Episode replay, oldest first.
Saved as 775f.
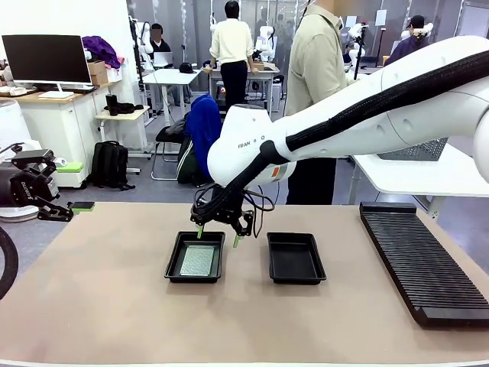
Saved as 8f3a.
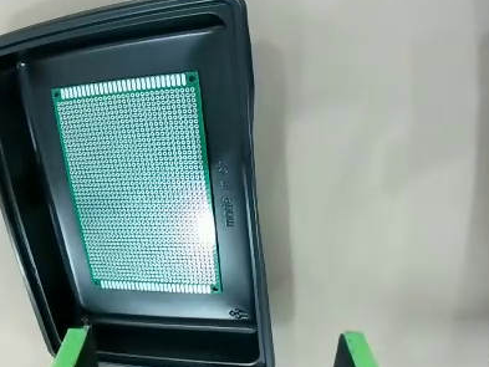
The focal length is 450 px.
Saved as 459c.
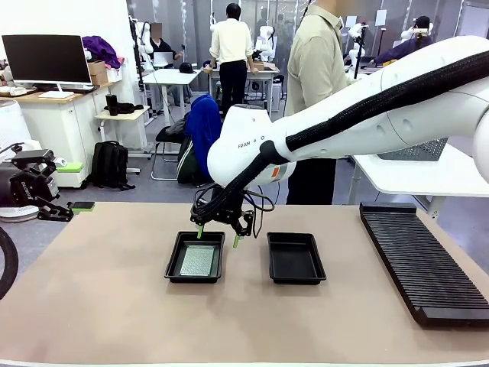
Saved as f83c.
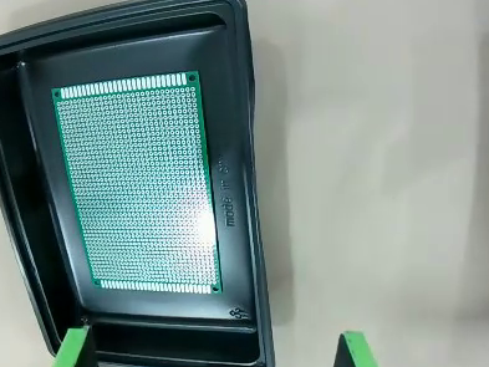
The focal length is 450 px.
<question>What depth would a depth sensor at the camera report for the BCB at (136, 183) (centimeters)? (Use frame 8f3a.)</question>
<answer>22.5</answer>
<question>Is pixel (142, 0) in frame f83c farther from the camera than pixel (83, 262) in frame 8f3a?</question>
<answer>no</answer>
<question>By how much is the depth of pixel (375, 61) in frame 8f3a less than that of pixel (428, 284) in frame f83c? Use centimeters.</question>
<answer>3.2</answer>
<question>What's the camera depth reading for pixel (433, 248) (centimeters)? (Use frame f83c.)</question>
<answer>21.6</answer>
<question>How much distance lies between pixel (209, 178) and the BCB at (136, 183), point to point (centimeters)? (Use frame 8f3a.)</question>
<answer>4.0</answer>
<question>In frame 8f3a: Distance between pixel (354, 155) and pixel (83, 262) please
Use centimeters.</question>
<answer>16.3</answer>
